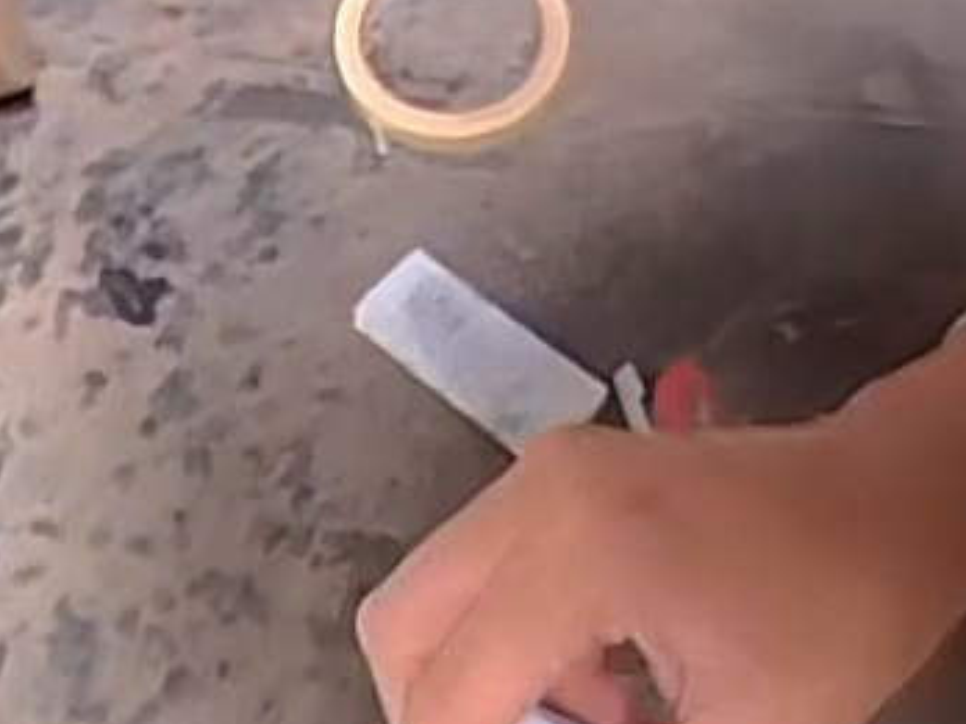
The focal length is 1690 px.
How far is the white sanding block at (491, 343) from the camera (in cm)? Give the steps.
Opposite edges: (386, 273), (591, 422)
True span ≈ 10.2 cm
Span in the image = √((591 − 386)² + (422 − 273)²) = 253 px
Depth = focal length × true span / span in the image = 1690 × 10.2 / 253 = 68.1 cm
